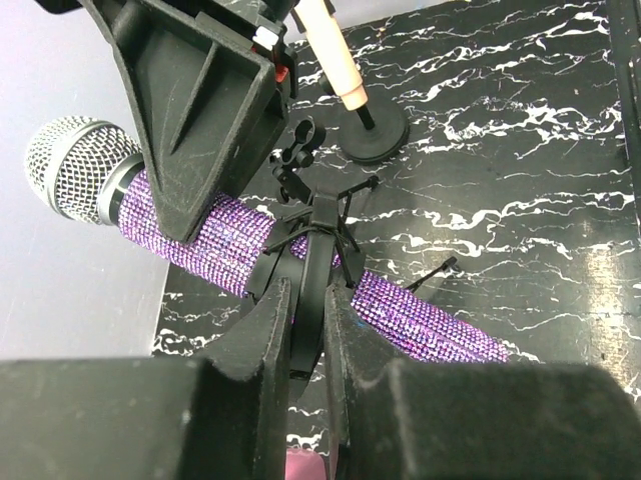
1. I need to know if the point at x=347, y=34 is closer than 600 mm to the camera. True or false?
false
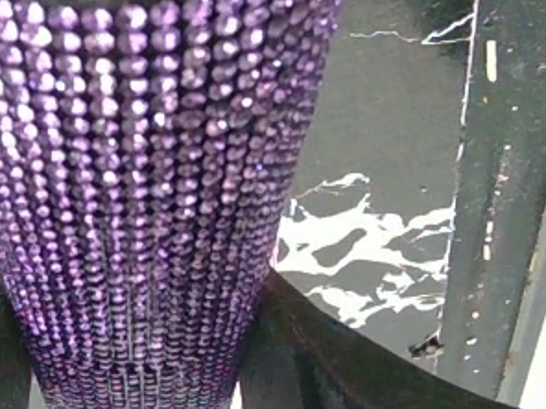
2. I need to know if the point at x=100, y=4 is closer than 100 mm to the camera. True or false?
true
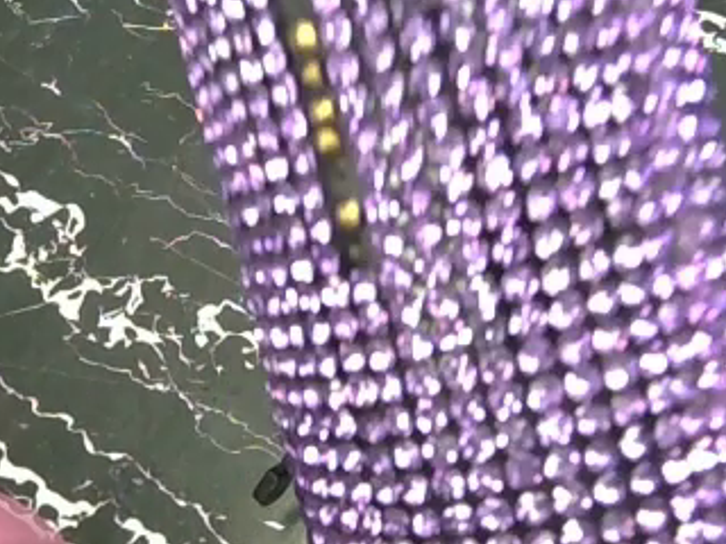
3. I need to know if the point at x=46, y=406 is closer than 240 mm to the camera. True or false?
false
